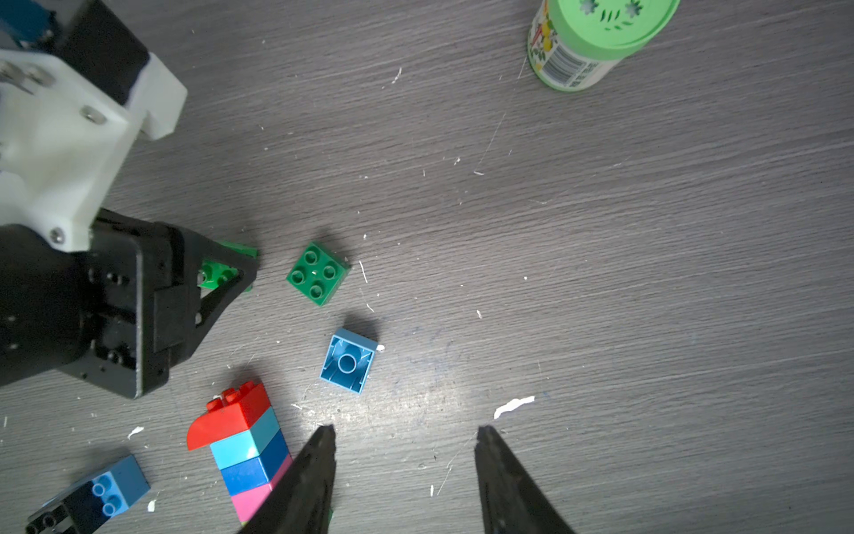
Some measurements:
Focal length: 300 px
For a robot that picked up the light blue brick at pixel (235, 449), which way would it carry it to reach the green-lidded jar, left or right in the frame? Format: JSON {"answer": "right"}
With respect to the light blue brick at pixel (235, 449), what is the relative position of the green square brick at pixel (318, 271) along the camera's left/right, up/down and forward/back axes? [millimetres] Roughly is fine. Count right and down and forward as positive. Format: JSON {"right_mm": 57, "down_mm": -116, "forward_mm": 2}
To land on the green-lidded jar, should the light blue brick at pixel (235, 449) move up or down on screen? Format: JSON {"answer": "up"}
